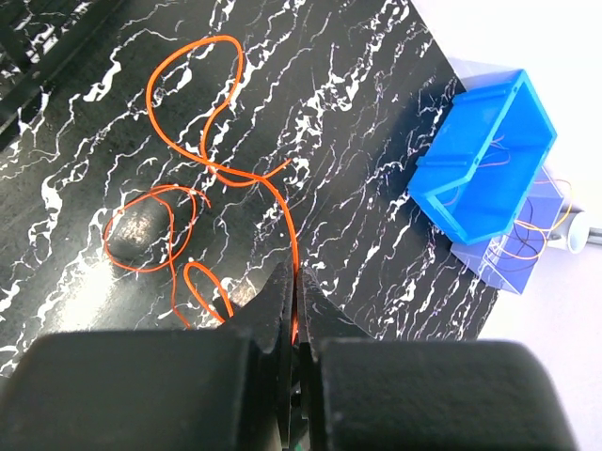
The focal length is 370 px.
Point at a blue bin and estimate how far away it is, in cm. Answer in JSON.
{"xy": [473, 199], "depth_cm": 65.8}
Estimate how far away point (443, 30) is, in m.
0.574
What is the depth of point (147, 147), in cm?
40.3
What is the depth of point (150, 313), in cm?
43.1
